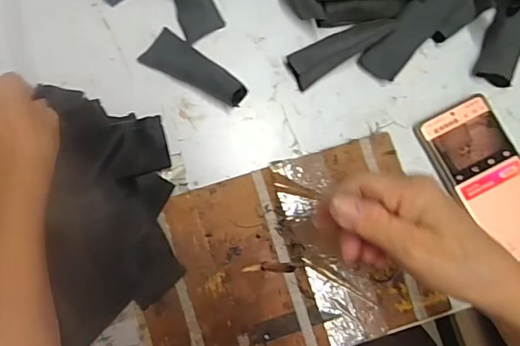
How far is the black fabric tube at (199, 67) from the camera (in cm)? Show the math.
Edge pixels: (151, 44), (240, 102)
Physical span ≈ 10.4 cm
Span in the image = √((240 - 151)² + (102 - 44)²) = 106 px
Focal length ≈ 470 px
Depth = focal length × physical span / span in the image = 470 × 10.4 / 106 = 46.1 cm
